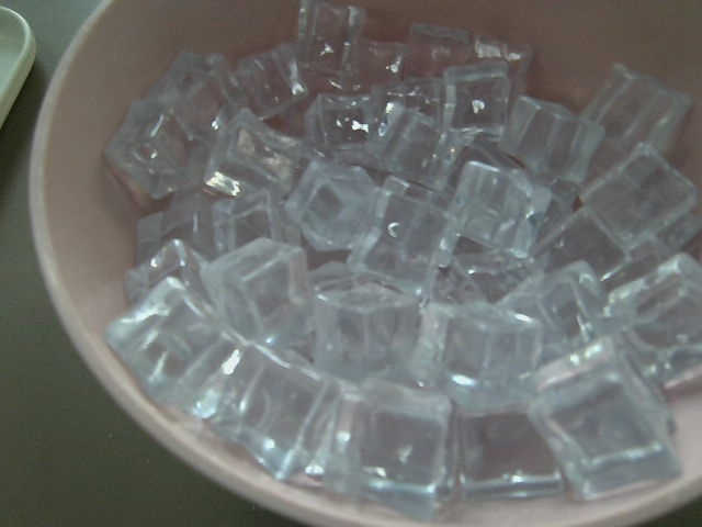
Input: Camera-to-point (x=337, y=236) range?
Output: About 17.2 cm
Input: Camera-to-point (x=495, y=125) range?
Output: About 19.1 cm
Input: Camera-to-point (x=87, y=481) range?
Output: About 18.5 cm
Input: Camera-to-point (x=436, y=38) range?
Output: About 20.9 cm
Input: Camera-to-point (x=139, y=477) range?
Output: About 18.5 cm
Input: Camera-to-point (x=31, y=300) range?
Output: About 21.7 cm
